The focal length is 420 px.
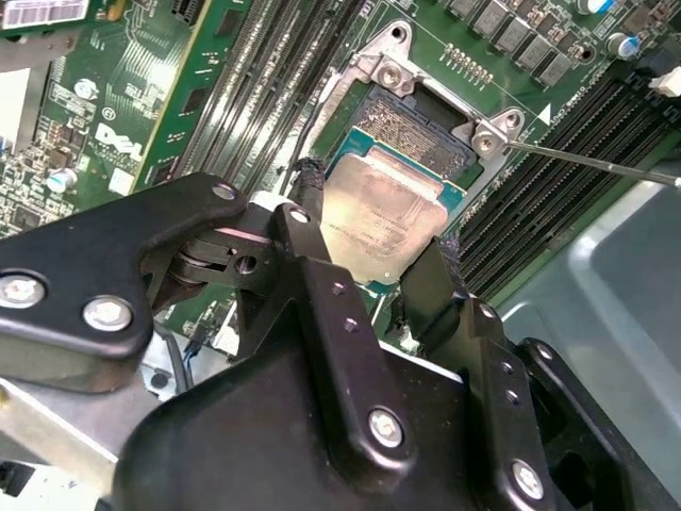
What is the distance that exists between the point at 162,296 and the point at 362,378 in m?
0.053

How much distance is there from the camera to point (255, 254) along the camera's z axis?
104mm

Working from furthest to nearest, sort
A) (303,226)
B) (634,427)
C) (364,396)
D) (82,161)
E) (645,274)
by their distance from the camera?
(82,161) > (645,274) > (634,427) > (303,226) > (364,396)

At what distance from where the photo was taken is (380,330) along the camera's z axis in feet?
0.753

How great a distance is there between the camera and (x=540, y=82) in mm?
156

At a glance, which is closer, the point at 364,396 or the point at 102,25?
the point at 364,396

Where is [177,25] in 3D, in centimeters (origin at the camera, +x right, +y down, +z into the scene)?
(-5.9, -8.4, 15.3)

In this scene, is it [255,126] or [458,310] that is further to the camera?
[255,126]

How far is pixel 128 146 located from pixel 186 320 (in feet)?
0.325

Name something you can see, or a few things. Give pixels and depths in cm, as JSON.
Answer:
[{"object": "thin metal locking lever", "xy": [596, 162], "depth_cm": 12.4}, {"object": "cpu", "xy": [391, 208], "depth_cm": 14.2}]

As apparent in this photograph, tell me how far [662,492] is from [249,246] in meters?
0.101

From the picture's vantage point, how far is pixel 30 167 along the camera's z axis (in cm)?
18.7

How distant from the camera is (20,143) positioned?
175 mm

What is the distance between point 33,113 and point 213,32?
0.306ft

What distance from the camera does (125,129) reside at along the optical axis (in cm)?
17.5

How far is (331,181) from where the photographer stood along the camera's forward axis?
5.43 inches

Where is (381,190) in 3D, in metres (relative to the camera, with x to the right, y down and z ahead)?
(0.014, -0.021, 0.138)

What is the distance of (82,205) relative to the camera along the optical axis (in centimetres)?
19.6
